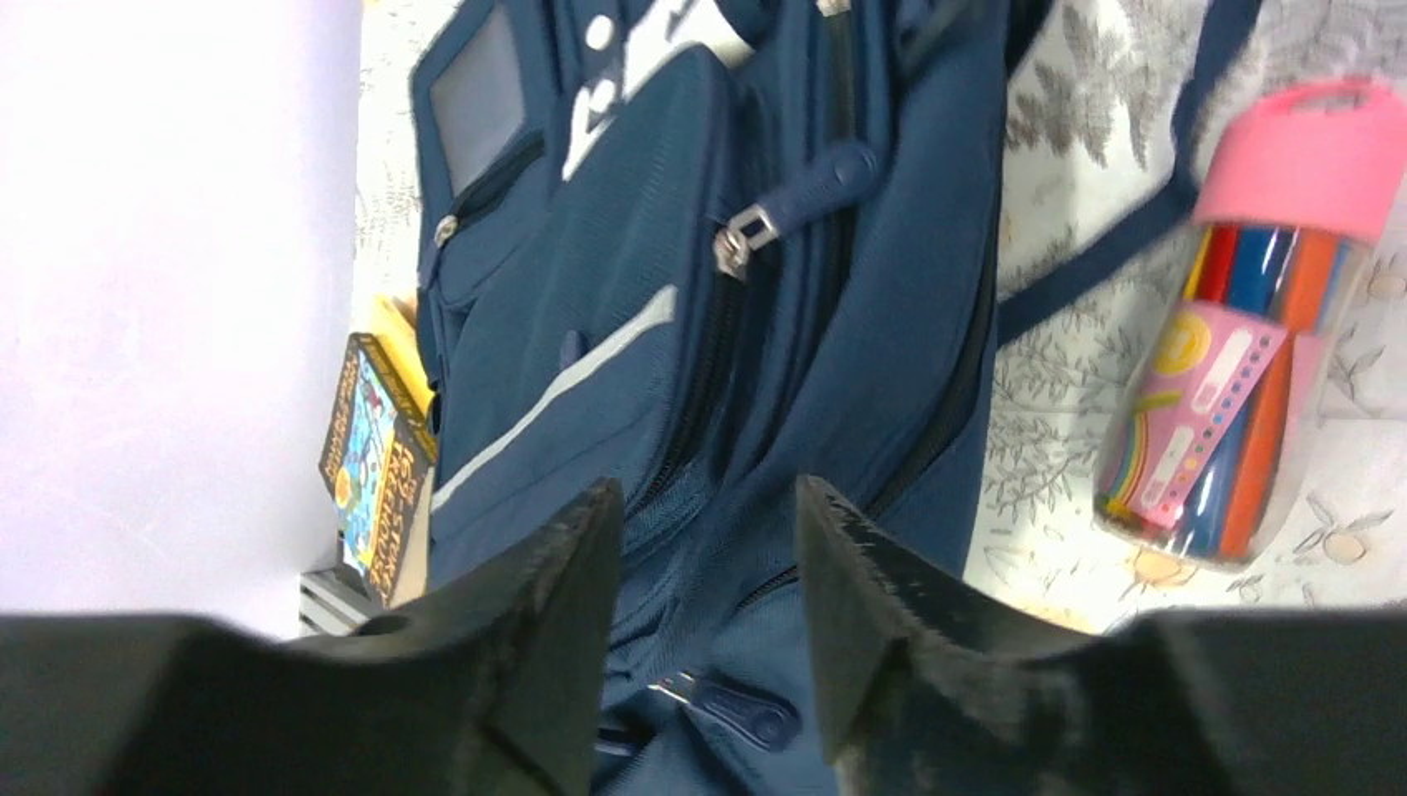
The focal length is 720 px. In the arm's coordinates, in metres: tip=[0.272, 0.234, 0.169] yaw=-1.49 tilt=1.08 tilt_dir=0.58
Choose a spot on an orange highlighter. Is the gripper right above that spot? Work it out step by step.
Orange highlighter: pixel (1316, 247)
Going straight down, the gripper lands at: (1004, 456)
Error right in the image ≈ 0.094 m
Error up in the image ≈ 0.059 m
Image right, in the arm's axes = (cos(yaw), sin(yaw)) = (cos(-1.49), sin(-1.49)) = (0.081, -0.997)
Image up, in the arm's axes = (-sin(yaw), cos(yaw)) = (0.997, 0.081)
Move = error right × image right + error up × image up = 0.094 × (0.081, -0.997) + 0.059 × (0.997, 0.081) = (0.066, -0.089) m
Target = tip + move = (0.272, 0.234) + (0.066, -0.089) = (0.338, 0.145) m
Length of the move = √(0.066² + (-0.089)²) = 0.111 m
Lined up (within 0.02 m)? 0.111 ≥ 0.02, so no
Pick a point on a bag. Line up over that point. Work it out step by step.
Bag: pixel (710, 165)
Going straight down, the gripper lands at: (1004, 456)
Error right in the image ≈ -0.021 m
Error up in the image ≈ 0.080 m
Image right, in the arm's axes = (cos(yaw), sin(yaw)) = (cos(-1.49), sin(-1.49)) = (0.081, -0.997)
Image up, in the arm's axes = (-sin(yaw), cos(yaw)) = (0.997, 0.081)
Move = error right × image right + error up × image up = -0.021 × (0.081, -0.997) + 0.080 × (0.997, 0.081) = (0.078, 0.027) m
Target = tip + move = (0.272, 0.234) + (0.078, 0.027) = (0.350, 0.261) m
Length of the move = √(0.078² + 0.027²) = 0.083 m
Lined up before the move (within 0.02 m)? 0.083 ≥ 0.02, so no
